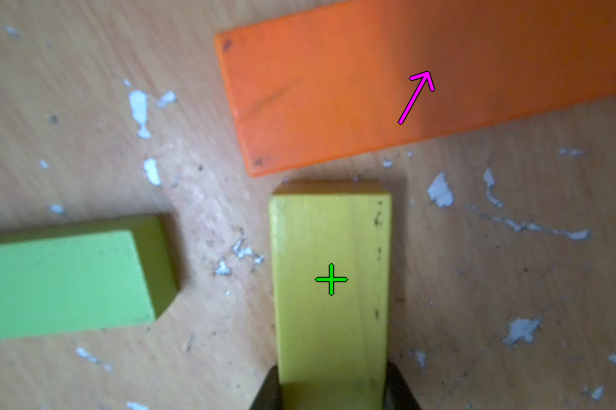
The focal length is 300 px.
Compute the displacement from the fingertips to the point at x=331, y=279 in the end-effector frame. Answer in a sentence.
The fingertips need to go 1 mm to the right, 41 mm up and 4 mm back.
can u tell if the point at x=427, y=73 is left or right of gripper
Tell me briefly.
Going by the photo, right.
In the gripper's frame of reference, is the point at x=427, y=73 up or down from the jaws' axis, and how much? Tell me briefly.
Looks like 83 mm up.
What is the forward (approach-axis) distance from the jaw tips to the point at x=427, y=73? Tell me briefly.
Around 9 mm forward.
